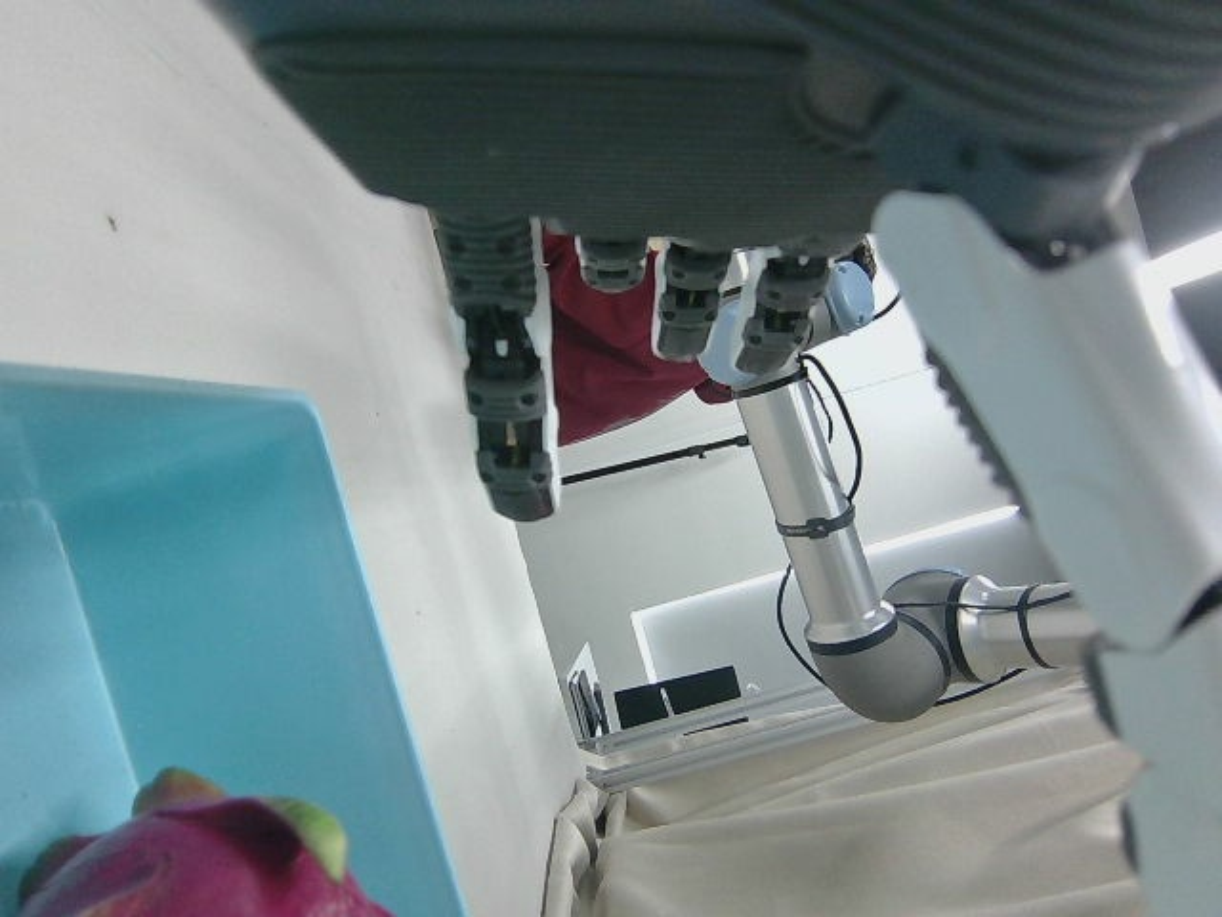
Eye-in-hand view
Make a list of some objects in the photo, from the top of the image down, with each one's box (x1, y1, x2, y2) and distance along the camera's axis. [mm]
- light blue plastic bin: [0, 365, 464, 917], 318 mm
- beige curtain: [544, 674, 1146, 917], 979 mm
- pink dragon fruit: [19, 768, 391, 917], 209 mm

